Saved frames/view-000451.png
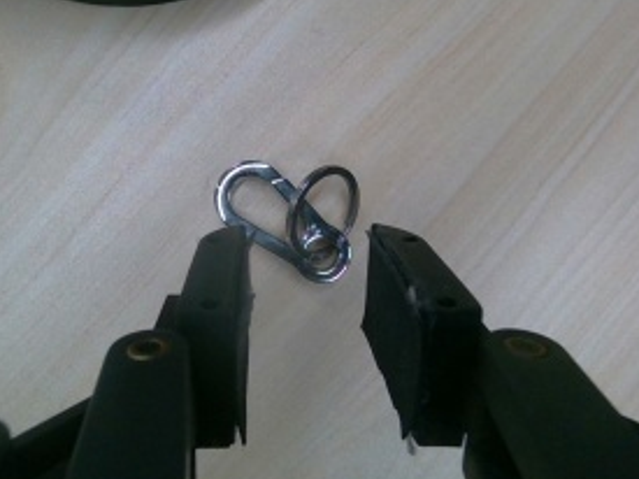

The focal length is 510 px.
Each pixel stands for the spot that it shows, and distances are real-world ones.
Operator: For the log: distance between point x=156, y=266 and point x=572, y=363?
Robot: 12.0 cm
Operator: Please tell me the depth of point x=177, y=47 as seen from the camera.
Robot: 15.6 cm
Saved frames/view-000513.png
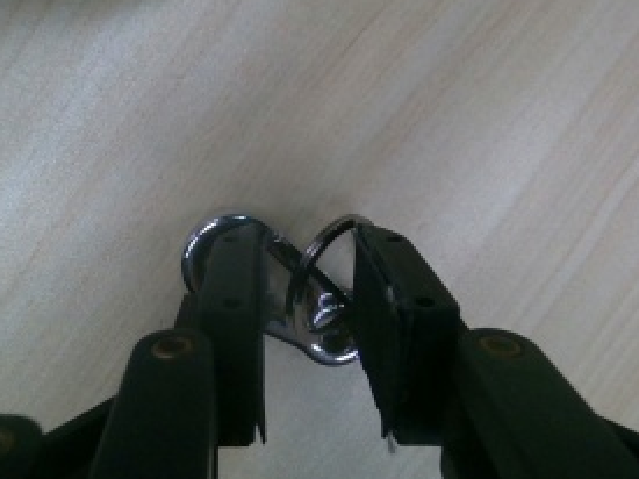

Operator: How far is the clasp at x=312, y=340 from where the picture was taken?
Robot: 10.1 cm
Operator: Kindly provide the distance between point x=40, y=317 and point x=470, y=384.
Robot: 8.8 cm
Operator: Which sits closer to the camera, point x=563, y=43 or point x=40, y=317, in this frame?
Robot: point x=40, y=317
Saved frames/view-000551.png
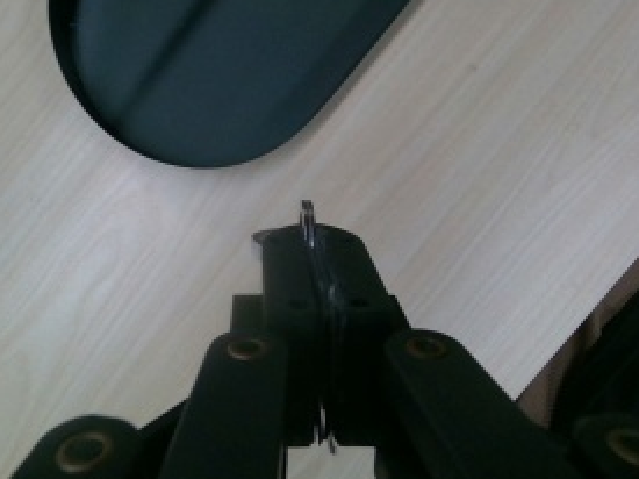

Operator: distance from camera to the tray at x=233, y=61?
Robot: 27.7 cm
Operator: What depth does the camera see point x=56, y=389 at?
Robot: 28.4 cm
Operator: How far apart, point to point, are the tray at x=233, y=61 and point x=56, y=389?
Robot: 21.8 cm
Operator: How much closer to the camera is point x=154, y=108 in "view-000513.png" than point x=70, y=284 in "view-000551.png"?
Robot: 17.3 cm
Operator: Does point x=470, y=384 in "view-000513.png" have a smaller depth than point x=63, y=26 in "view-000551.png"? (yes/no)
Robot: yes
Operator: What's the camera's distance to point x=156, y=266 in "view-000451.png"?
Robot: 15.6 cm
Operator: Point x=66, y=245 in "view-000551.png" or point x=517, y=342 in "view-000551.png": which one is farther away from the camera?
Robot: point x=517, y=342 in "view-000551.png"
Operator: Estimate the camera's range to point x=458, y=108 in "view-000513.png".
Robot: 12.7 cm
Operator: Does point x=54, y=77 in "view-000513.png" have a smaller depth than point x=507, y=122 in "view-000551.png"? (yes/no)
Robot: yes
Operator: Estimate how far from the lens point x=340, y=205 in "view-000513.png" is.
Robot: 12.2 cm
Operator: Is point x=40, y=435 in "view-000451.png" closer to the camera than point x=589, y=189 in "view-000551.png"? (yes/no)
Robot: yes
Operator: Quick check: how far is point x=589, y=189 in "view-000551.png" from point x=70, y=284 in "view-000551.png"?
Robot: 30.8 cm
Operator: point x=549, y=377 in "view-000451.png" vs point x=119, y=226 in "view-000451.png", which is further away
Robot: point x=119, y=226 in "view-000451.png"
